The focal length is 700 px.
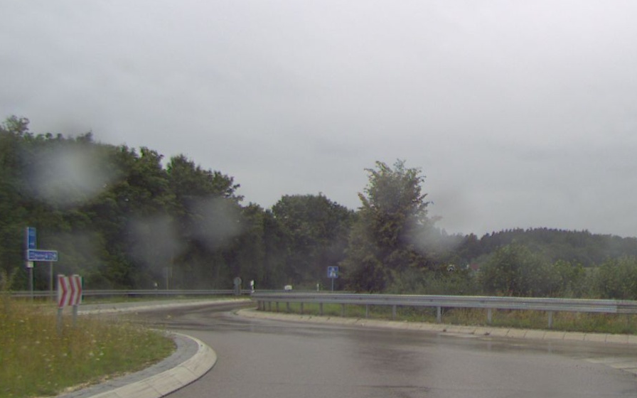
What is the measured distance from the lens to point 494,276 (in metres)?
23.6

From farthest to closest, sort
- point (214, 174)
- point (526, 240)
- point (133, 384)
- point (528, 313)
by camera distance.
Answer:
point (214, 174)
point (526, 240)
point (528, 313)
point (133, 384)

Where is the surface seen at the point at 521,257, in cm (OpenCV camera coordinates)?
(695, 191, 2322)

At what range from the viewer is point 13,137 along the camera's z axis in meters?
53.1

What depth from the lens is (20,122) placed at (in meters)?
54.0

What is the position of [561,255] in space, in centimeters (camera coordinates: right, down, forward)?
(951, 209, 2640)

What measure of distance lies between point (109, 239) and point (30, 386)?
52972mm

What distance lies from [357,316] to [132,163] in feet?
138

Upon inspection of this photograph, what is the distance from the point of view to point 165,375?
28.3ft

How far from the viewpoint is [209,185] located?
68148 millimetres

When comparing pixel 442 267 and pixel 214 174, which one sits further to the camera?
pixel 214 174

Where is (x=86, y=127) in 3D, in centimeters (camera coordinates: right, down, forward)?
(-1784, -518, 5866)

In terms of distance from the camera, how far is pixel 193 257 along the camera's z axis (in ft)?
231

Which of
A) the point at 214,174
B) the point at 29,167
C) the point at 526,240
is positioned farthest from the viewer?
the point at 214,174

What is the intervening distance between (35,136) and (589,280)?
1769 inches

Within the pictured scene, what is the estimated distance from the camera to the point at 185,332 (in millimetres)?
14444

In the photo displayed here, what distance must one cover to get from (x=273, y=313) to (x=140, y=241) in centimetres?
4298

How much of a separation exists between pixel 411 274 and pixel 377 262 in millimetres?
1565

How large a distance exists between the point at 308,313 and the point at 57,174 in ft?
120

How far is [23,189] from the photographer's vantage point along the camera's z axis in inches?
2126

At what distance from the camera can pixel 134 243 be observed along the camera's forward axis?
6656cm

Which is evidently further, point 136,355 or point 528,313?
point 528,313

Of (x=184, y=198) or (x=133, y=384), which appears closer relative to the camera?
(x=133, y=384)
